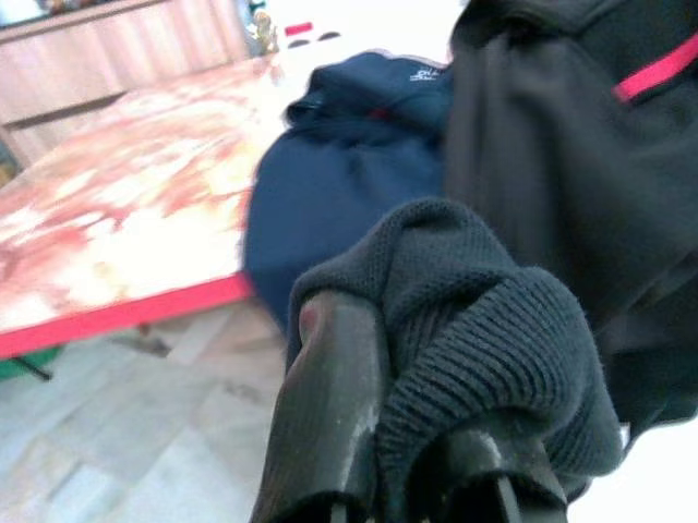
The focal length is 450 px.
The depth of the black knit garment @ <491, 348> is 0.06 meters.
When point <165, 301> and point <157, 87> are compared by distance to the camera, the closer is point <165, 301>.
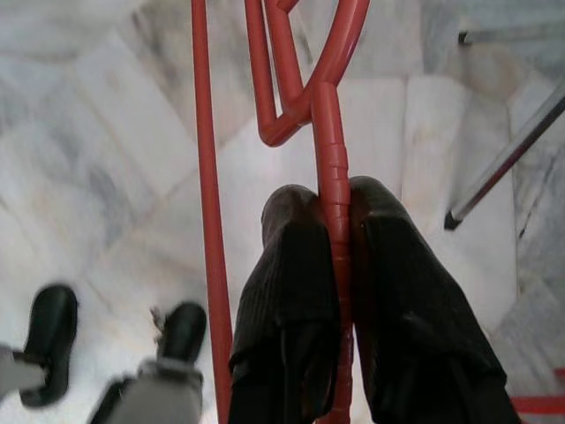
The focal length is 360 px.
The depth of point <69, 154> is 0.63 meters.
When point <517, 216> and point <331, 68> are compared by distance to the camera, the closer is point <331, 68>.
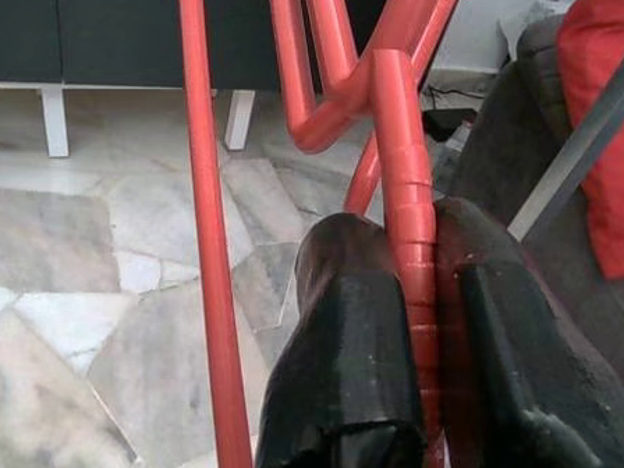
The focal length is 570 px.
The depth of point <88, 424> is 0.77 meters.
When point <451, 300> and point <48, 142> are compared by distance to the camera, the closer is point <451, 300>.
